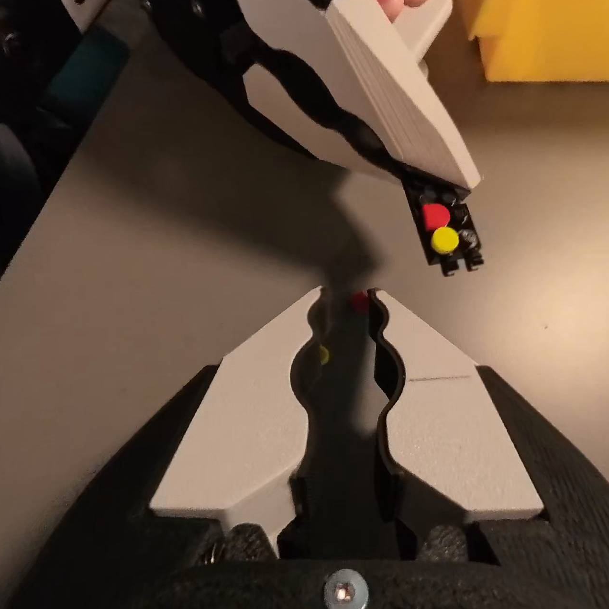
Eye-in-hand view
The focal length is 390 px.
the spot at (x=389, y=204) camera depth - 6.8 inches
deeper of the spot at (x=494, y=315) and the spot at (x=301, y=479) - the spot at (x=494, y=315)
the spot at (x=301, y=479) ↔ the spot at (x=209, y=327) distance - 3.8 inches
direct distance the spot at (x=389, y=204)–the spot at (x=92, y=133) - 5.6 inches
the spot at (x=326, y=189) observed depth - 7.0 inches
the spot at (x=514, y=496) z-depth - 2.4 inches
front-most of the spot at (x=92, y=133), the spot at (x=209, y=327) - the spot at (x=209, y=327)
